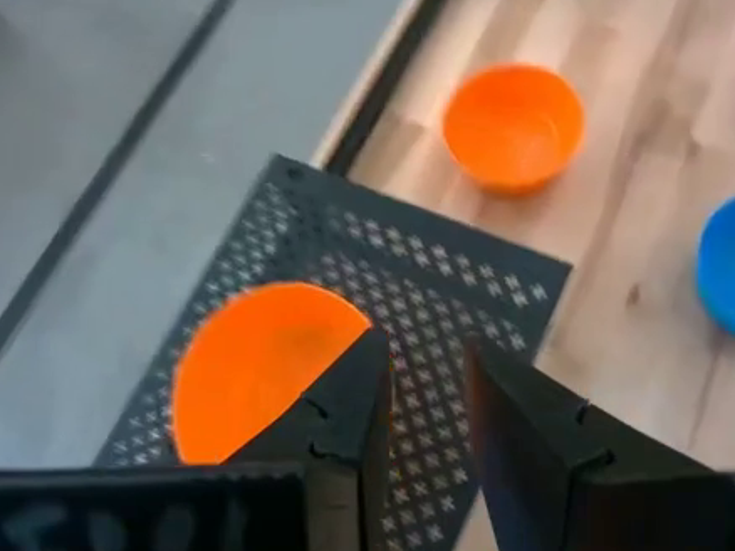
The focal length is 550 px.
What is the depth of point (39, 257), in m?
1.618
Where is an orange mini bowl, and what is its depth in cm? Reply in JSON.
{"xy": [516, 111], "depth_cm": 50.1}
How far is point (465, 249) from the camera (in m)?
0.336
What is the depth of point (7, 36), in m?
2.004
